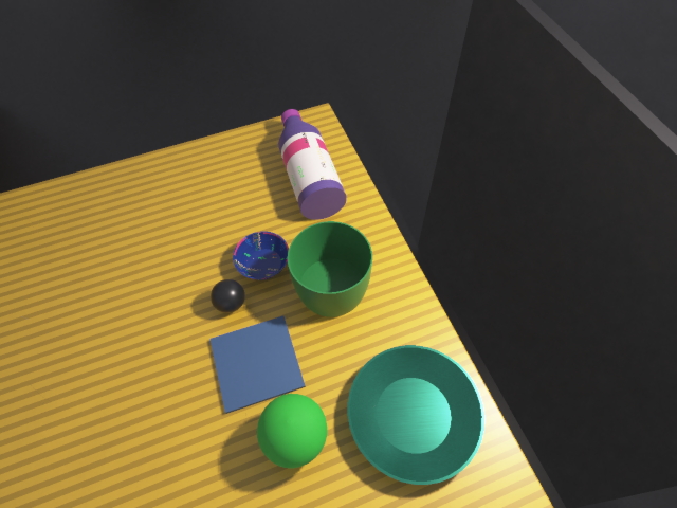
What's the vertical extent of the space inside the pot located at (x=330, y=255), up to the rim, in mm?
75
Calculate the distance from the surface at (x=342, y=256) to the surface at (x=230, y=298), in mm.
159
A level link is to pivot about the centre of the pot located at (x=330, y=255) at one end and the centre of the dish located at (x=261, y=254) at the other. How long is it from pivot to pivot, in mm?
99
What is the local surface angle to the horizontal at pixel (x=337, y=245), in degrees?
84
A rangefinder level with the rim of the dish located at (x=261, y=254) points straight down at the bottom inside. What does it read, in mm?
23
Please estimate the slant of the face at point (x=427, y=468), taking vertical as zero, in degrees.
55
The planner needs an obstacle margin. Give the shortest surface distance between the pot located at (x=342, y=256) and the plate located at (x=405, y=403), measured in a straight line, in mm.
67
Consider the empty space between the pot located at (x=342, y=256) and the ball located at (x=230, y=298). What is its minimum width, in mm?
63
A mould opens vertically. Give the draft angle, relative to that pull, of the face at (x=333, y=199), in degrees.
0
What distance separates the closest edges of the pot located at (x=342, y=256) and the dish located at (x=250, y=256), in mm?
14
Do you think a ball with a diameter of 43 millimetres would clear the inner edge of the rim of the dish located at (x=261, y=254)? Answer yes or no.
Yes
